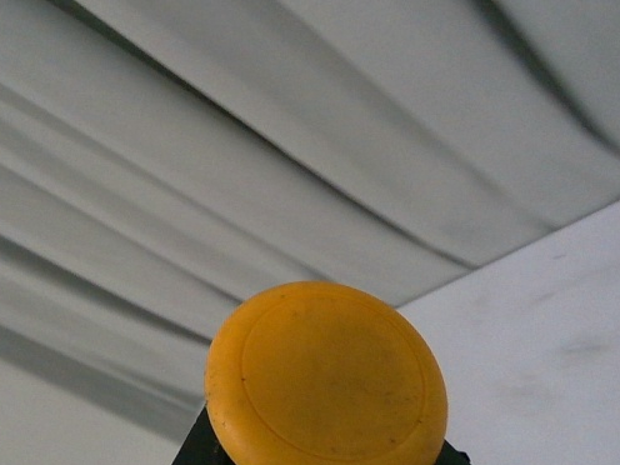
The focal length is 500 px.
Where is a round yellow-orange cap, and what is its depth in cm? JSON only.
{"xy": [325, 395], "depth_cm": 7.1}
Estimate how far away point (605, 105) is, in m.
0.322
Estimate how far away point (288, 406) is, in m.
0.070
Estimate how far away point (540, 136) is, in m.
0.344
